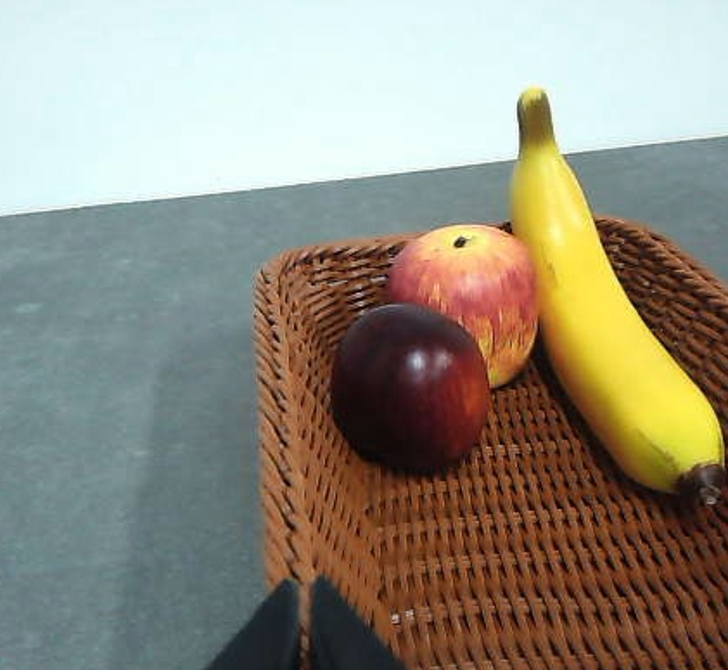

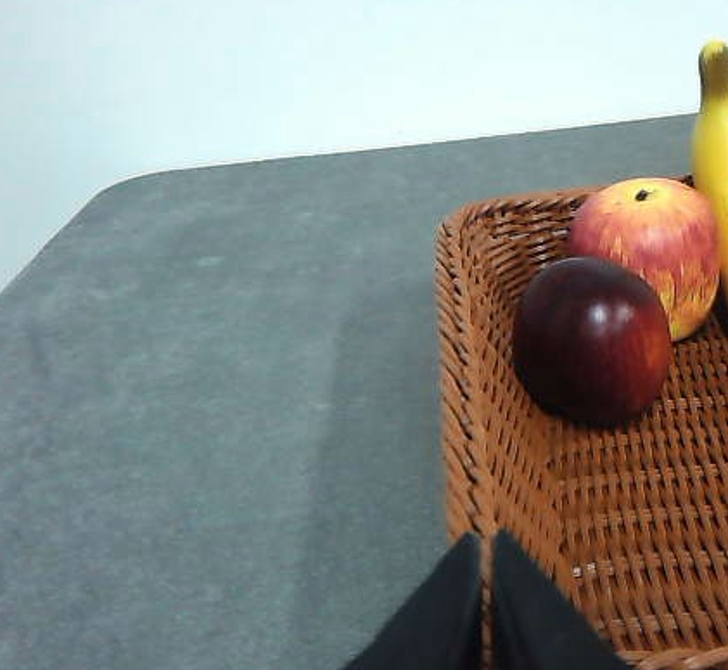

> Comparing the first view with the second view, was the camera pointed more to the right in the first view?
Yes
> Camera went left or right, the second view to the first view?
Right
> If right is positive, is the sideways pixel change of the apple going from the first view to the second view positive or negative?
Positive
